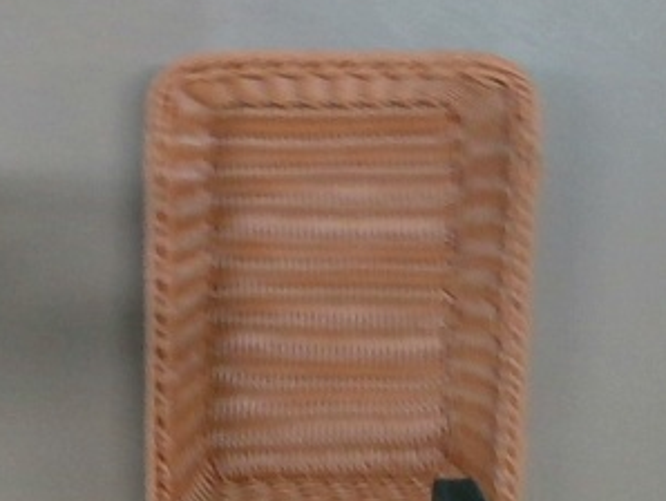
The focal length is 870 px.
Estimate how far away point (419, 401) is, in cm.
61.4
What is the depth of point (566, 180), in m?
0.59
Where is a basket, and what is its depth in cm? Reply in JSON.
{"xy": [343, 195], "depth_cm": 60.0}
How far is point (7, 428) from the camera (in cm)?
63.1
